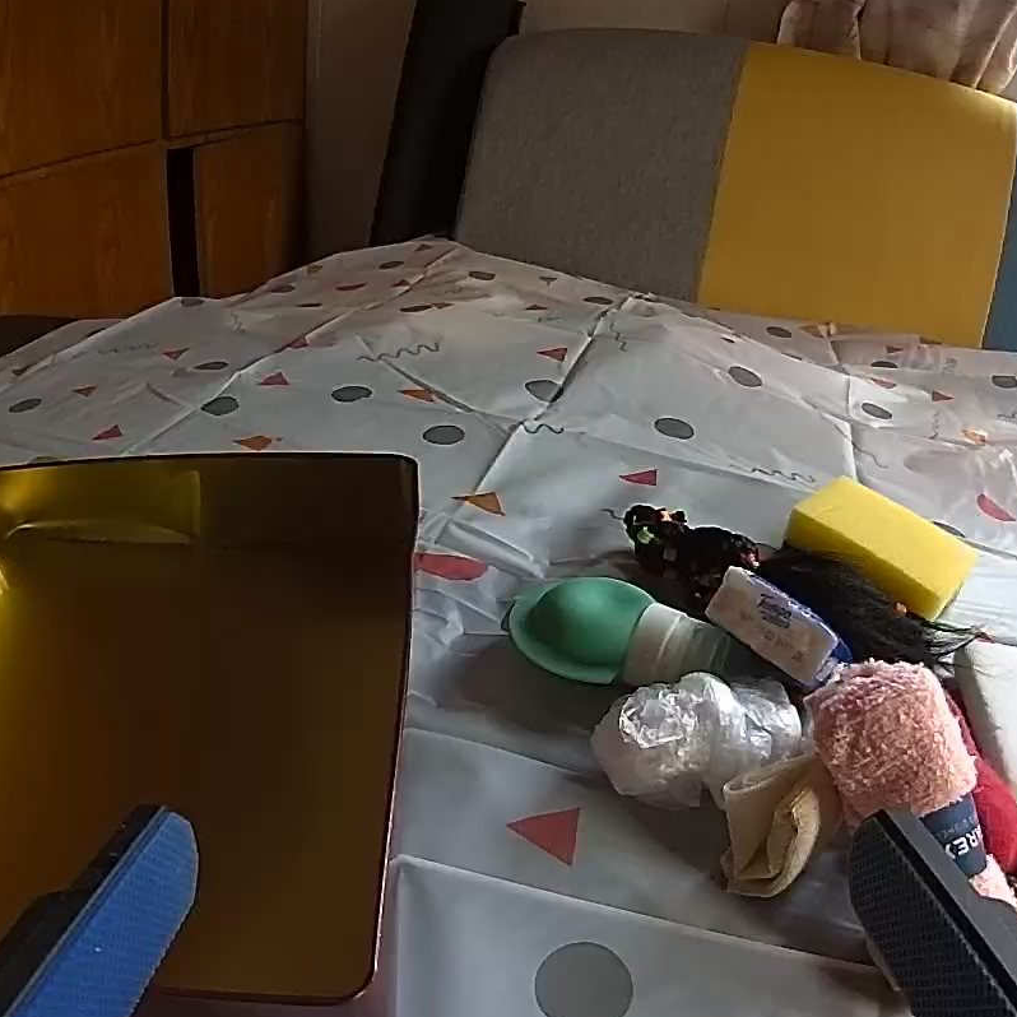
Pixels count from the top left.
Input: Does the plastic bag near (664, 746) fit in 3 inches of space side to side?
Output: yes
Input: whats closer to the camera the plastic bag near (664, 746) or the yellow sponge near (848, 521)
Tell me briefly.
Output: the plastic bag
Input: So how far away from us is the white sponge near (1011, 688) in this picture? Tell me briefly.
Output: Somewhere near 12.9 inches.
